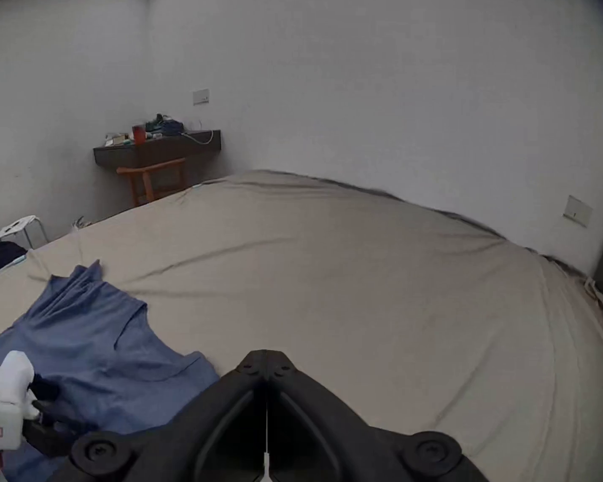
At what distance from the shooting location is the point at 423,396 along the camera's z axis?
0.870 feet

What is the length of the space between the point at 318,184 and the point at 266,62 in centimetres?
73.7

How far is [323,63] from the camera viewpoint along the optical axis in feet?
3.098

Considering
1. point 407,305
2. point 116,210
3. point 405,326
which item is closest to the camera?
point 405,326

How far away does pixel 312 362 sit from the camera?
12.37 inches

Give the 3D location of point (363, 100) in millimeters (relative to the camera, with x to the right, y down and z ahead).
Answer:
(293, -624, 949)

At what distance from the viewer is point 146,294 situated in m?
0.392

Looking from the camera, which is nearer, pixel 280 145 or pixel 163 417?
pixel 163 417

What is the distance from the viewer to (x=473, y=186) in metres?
0.856

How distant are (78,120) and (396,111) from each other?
2.162m

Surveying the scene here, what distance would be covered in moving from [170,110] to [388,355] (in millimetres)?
2052

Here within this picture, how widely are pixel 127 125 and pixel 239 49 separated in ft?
4.009

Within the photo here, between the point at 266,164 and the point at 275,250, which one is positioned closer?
the point at 275,250

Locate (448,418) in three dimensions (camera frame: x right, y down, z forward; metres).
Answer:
(0.212, 0.232, 0.230)

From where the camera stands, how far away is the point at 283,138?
1.222 m

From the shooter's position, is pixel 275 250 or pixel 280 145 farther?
pixel 280 145

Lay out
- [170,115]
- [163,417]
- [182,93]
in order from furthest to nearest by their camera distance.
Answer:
[170,115]
[182,93]
[163,417]

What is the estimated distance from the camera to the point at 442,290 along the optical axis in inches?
19.01

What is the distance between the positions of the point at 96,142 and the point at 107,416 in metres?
2.102

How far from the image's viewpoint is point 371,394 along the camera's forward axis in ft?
0.891

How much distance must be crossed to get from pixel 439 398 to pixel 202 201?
0.913 meters

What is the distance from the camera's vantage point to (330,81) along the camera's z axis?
973mm

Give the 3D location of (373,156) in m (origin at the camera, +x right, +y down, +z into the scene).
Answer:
(0.336, -0.384, 1.041)
